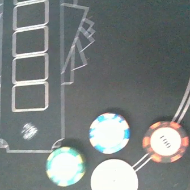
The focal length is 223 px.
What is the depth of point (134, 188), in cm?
22.6
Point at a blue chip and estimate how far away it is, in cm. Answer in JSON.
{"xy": [109, 133], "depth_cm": 22.8}
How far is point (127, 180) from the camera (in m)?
0.23
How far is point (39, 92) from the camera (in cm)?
26.9
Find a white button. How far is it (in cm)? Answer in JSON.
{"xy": [114, 182], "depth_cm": 23.2}
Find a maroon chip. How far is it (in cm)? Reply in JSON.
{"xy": [164, 141], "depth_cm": 21.5}
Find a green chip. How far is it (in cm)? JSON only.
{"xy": [65, 166], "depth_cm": 23.4}
